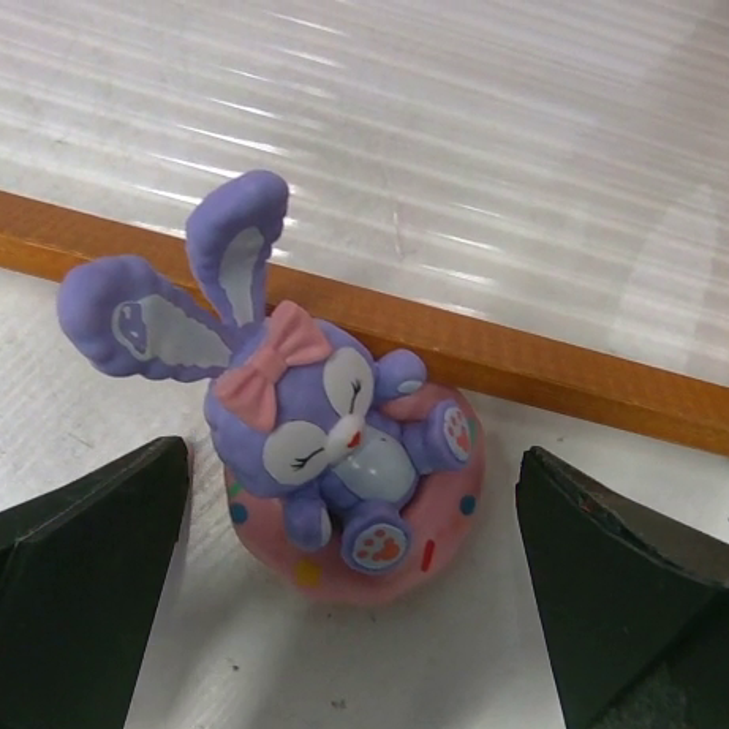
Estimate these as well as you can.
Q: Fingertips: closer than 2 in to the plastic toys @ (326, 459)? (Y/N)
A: Y.
